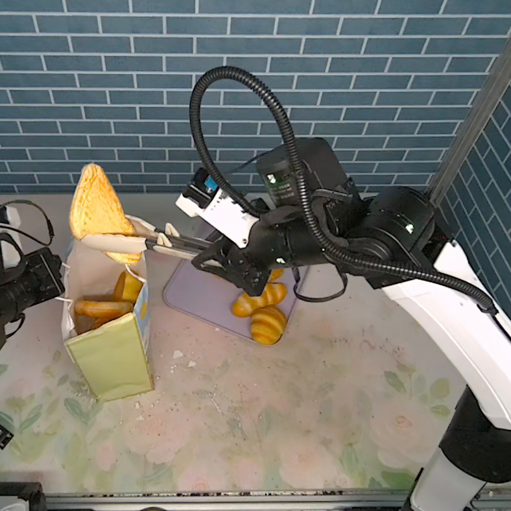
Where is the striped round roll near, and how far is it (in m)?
(268, 323), 0.951 m
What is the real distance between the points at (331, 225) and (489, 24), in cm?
79.8
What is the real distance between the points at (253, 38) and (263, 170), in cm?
60.9
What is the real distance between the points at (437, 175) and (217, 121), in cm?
58.9
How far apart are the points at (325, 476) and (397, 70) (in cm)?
81.5
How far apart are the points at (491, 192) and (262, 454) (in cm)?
75.8
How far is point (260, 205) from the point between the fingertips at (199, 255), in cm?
10.9
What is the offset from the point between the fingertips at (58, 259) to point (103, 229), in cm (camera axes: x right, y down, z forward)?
8.6, -4.4, -9.2
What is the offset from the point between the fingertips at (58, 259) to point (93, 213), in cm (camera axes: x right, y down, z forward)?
7.5, -6.5, -10.3
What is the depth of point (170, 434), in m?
0.859
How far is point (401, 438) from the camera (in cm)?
86.0
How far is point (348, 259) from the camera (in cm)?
41.8
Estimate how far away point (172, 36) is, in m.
0.958
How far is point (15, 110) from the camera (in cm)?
109.2
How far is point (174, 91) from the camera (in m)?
1.054
